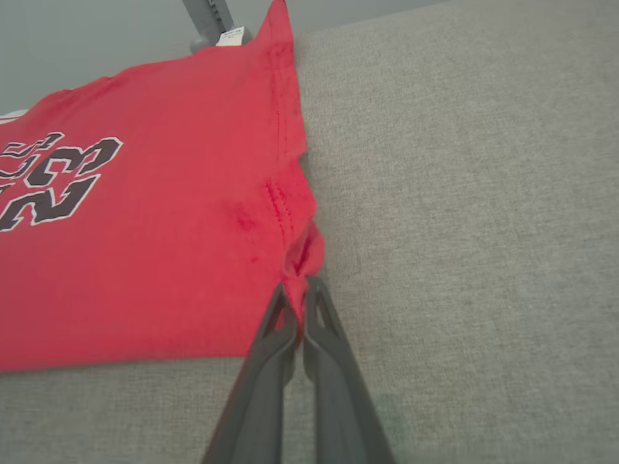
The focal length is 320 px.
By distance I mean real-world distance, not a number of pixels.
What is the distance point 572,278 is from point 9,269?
0.916 ft

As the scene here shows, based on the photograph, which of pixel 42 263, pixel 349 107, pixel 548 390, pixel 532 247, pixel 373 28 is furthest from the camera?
pixel 373 28

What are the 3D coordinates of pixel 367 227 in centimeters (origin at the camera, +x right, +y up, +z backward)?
(2.8, 0.2, -15.9)

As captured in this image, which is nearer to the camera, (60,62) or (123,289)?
(123,289)

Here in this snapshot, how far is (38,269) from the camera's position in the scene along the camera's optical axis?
163 mm

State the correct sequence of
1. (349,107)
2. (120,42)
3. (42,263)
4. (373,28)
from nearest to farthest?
(42,263) → (349,107) → (373,28) → (120,42)

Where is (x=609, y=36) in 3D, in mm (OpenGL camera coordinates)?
(189, 123, -207)

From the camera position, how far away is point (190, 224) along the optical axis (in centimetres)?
16.2

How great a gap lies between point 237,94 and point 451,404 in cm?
22.1

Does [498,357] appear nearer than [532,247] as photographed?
Yes

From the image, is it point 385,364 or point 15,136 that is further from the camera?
point 15,136

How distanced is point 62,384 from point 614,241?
257 mm

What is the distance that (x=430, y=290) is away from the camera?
0.454ft

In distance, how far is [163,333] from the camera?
0.138 m

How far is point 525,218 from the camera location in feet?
0.490

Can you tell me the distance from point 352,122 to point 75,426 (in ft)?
0.705

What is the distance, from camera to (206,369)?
0.435 ft

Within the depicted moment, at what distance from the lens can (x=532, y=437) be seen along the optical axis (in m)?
0.106

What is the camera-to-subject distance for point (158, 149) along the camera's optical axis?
0.680ft

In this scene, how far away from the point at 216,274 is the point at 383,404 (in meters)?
0.089

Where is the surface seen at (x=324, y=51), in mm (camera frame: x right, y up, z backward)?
(11, 138, -255)

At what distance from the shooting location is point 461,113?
19.1 cm

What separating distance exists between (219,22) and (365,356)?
2.000 feet
